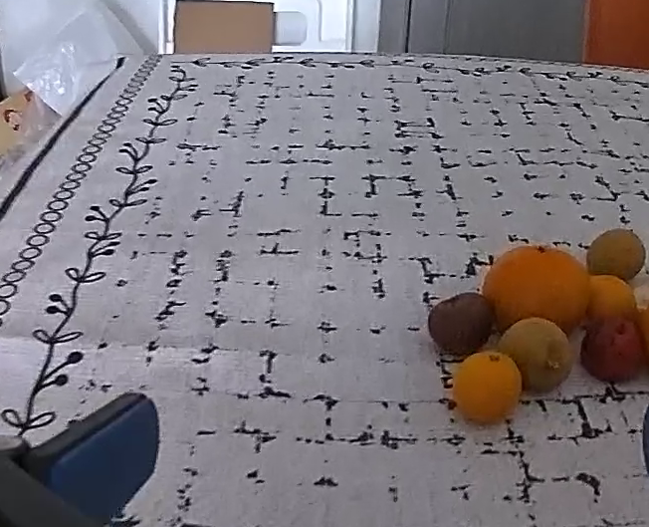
If you measured from the camera, would pixel (367, 490) or the tablecloth at (313, 256) be closer?
Answer:
Pixel (367, 490) is closer.
Work out how far pixel (616, 207) is from the camera's viewpoint.
Answer:
Estimated at 0.372 metres.
Relative to the camera, is pixel (461, 511) nearer than pixel (471, 214)? True or false?
Answer:
True
How far from pixel (132, 45) is the tablecloth at (313, 256)?
Answer:
Around 1.483 metres.
